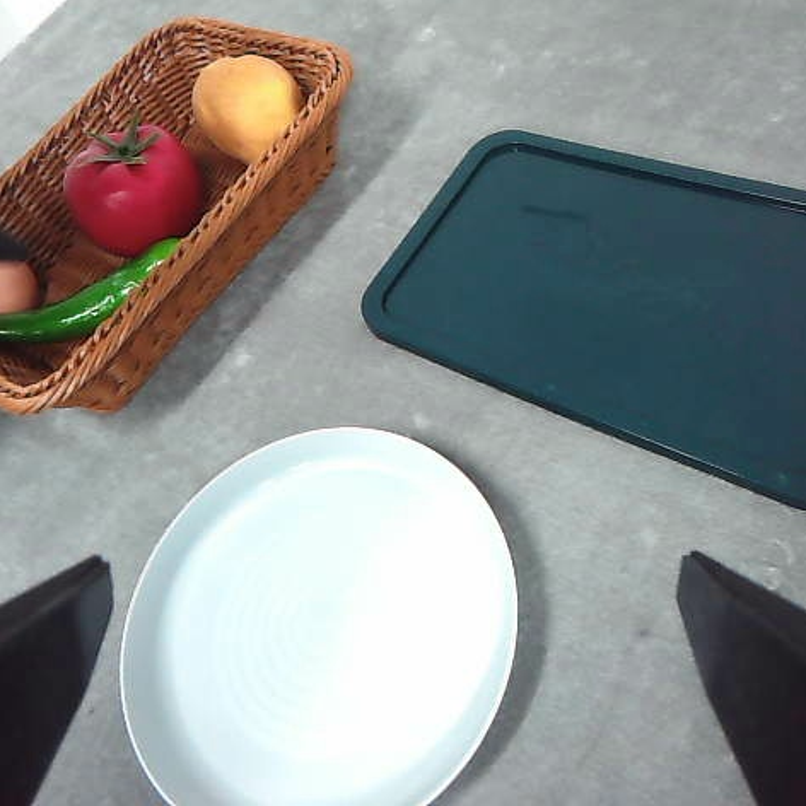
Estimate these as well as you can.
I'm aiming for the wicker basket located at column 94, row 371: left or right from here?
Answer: It's left for the wicker basket located at column 94, row 371.
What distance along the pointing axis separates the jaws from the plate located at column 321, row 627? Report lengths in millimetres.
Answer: 184 mm or so.
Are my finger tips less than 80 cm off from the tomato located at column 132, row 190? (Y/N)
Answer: Y
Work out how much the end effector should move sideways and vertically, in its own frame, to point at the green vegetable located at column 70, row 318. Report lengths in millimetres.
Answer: Shift 193 mm left and 52 mm down.
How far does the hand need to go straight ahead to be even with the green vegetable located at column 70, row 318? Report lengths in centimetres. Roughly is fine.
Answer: Around 34 cm to go.
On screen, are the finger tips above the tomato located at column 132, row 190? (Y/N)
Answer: N.
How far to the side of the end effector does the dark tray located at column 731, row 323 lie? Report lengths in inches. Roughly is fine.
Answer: 6 in right or so.
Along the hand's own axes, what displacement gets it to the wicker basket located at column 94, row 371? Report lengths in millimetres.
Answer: It's 157 mm left, 63 mm down and 276 mm forward in the gripper's frame.
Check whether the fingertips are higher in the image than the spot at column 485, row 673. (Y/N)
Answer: Y.
